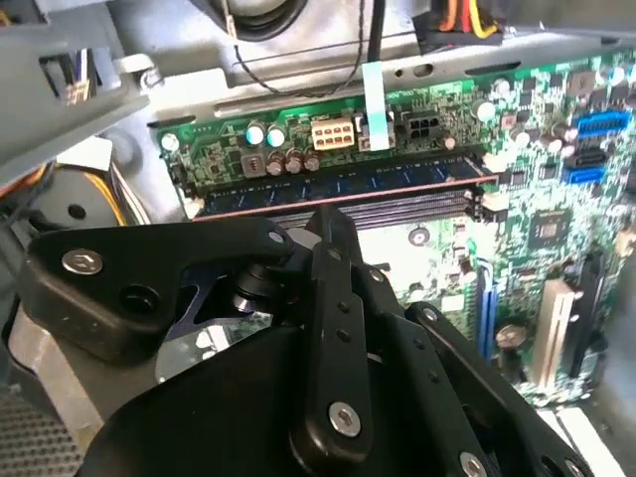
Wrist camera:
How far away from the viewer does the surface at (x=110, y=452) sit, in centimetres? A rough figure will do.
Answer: From the viewpoint of this photo, the surface at (x=110, y=452) is 5 centimetres away.
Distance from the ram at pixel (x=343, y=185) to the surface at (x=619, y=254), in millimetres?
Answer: The segment joining the surface at (x=619, y=254) and the ram at pixel (x=343, y=185) has a length of 171 millimetres.
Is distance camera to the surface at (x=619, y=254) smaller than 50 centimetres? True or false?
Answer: True
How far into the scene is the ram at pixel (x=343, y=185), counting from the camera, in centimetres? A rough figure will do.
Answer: The distance from the camera to the ram at pixel (x=343, y=185) is 18 centimetres.
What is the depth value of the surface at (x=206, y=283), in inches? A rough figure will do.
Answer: Along the camera's viewing axis, the surface at (x=206, y=283) is 4 inches out.
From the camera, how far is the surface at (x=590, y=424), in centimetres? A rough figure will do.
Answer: The camera is separated from the surface at (x=590, y=424) by 28 centimetres.
